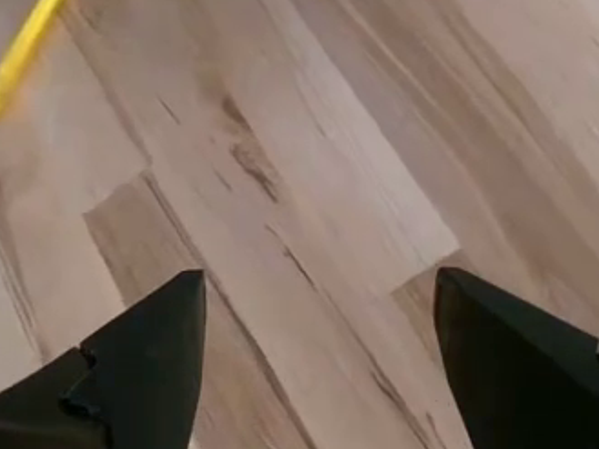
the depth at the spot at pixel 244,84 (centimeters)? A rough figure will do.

About 25 centimeters.

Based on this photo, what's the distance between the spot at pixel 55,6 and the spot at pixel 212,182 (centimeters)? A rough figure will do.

About 12 centimeters.

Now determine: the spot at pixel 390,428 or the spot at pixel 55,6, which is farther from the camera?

The spot at pixel 55,6.

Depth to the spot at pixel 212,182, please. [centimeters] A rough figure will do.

About 25 centimeters.

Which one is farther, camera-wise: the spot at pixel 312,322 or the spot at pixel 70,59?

The spot at pixel 70,59.

